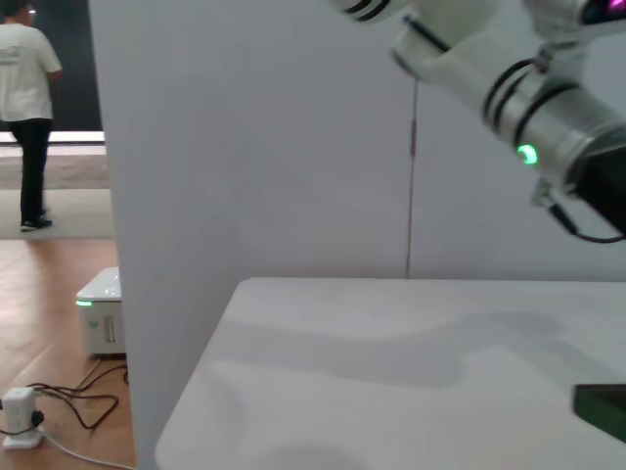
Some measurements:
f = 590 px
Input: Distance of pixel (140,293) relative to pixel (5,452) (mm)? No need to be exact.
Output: 1396 millimeters
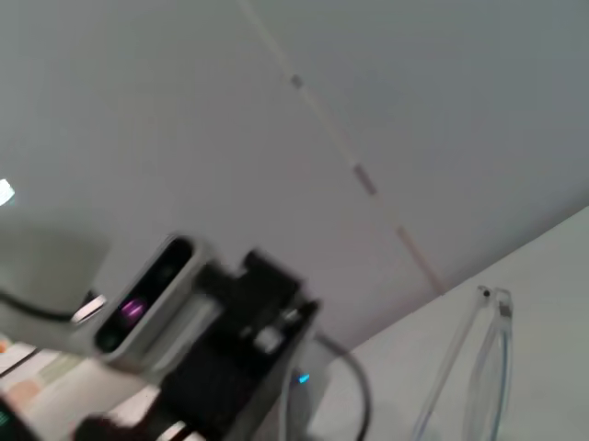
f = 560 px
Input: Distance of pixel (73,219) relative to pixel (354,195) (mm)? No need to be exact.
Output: 352 millimeters
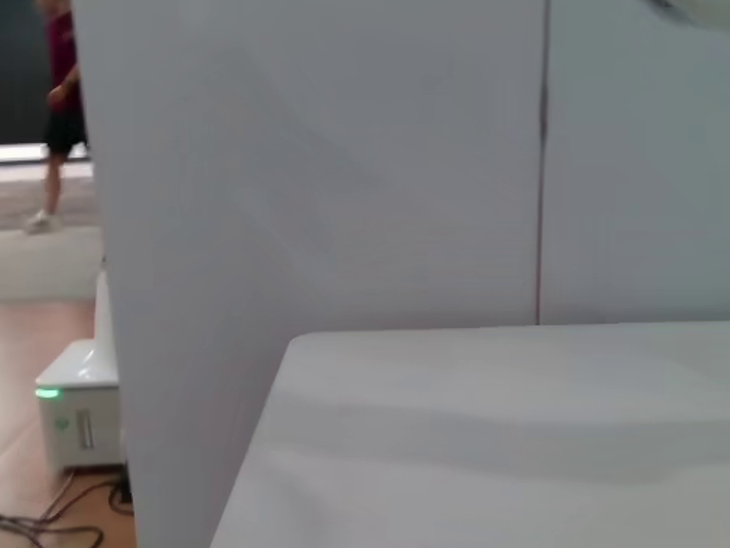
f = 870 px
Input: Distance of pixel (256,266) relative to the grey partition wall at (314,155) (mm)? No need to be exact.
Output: 112 millimeters
